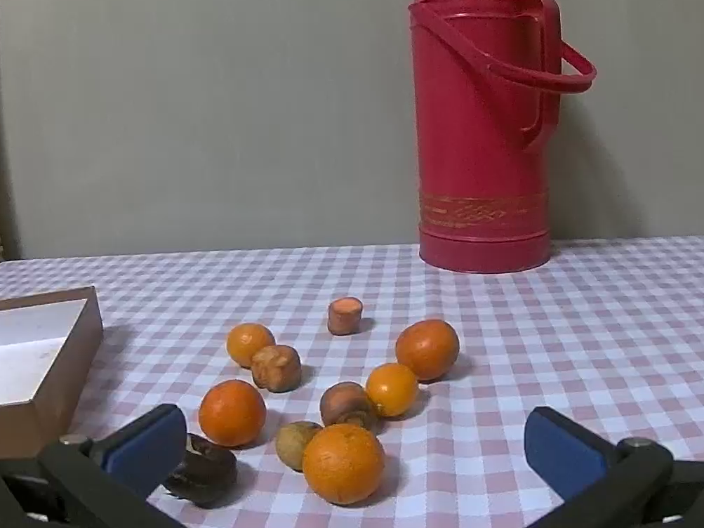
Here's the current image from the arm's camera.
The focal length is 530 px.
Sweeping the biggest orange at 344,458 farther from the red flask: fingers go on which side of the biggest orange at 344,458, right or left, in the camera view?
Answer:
right
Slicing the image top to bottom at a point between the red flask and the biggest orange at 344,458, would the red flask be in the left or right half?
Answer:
right
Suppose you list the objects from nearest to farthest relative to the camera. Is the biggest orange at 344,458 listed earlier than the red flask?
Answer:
yes
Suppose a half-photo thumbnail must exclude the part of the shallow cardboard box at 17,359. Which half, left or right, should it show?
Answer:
right
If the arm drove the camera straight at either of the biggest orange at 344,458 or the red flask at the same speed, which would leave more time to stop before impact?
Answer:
the red flask
